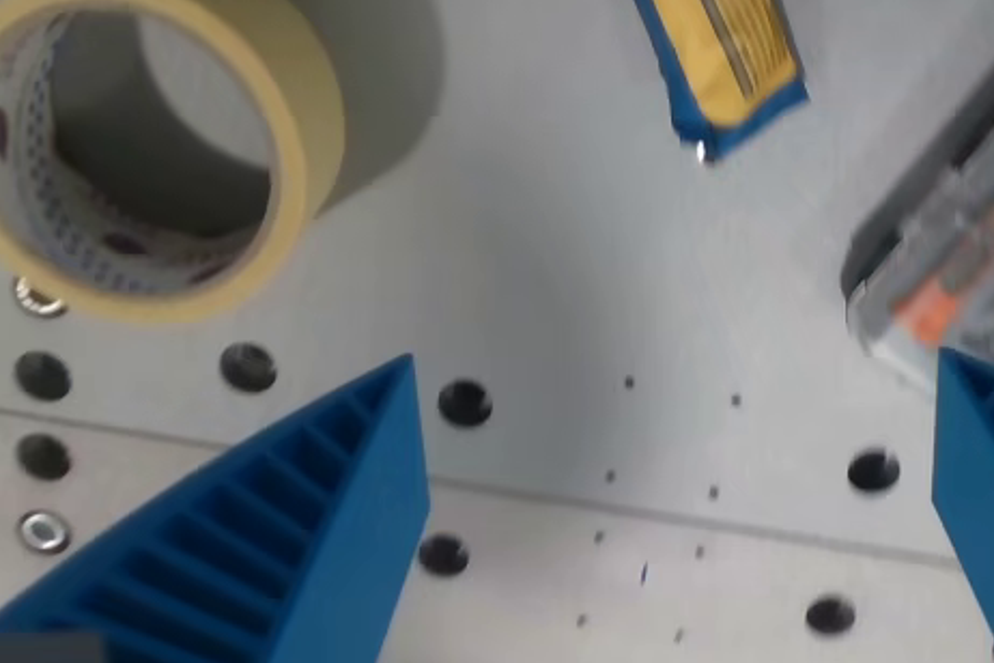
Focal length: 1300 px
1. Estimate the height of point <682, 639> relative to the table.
It's 0.000 meters up.
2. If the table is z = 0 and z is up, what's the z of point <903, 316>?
It's 0.018 meters up.
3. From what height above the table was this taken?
The camera is at 0.388 meters.
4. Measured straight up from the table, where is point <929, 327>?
It's 0.019 meters up.
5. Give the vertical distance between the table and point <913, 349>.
Its height is 0.019 meters.
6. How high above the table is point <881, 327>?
It's 0.017 meters up.
